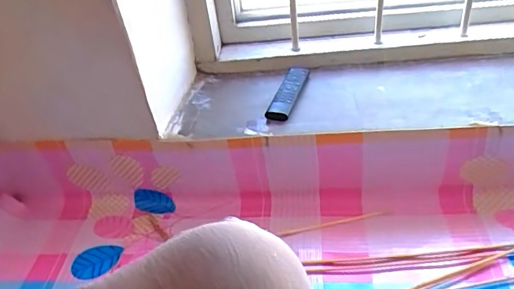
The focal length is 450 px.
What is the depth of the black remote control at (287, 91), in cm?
89.6
